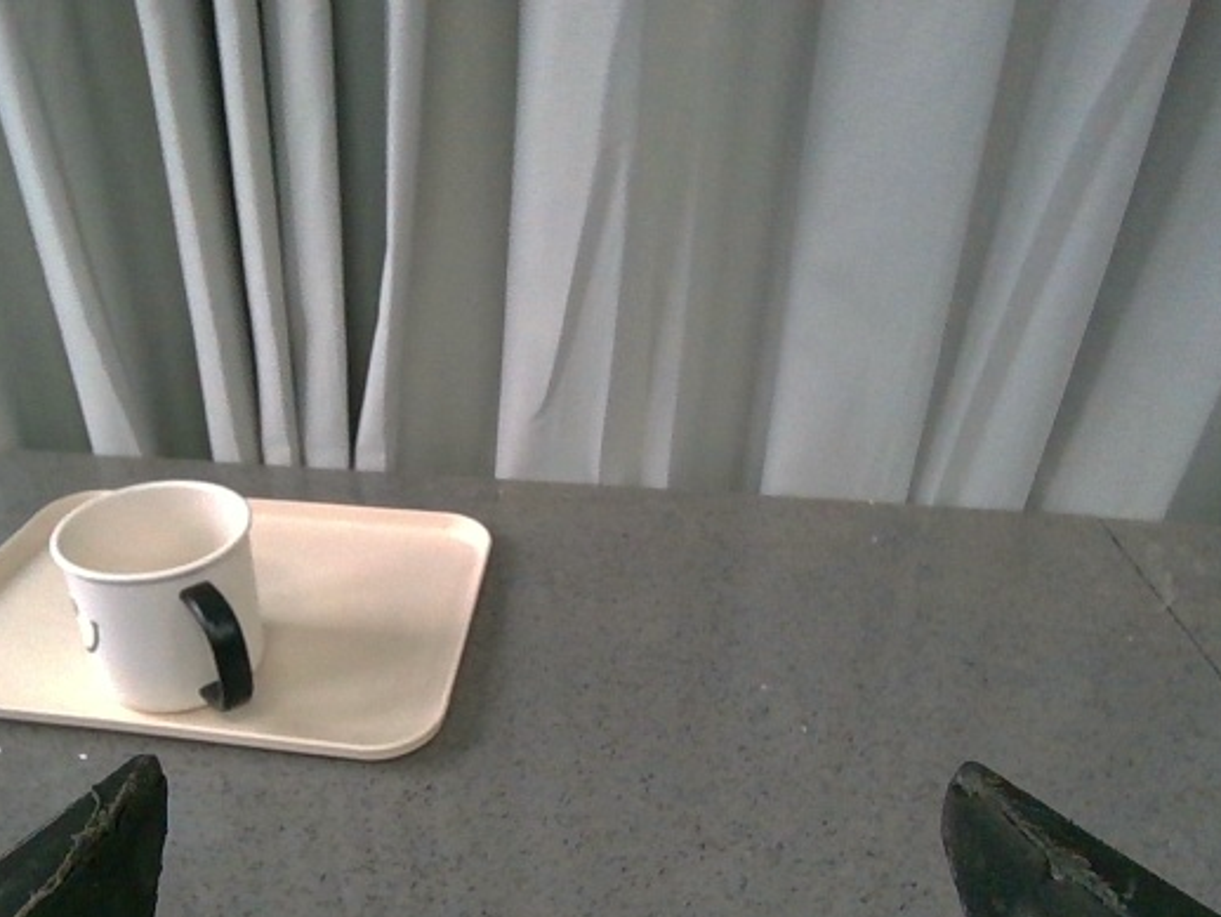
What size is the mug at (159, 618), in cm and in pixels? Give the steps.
Physical size ≈ 12.1 cm
Opposite edges: (146, 485), (169, 710)
Apparent size = √((169 − 146)² + (710 − 485)²) = 226 px
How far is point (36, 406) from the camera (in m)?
0.764
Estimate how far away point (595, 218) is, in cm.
55.6
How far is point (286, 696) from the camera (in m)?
0.489
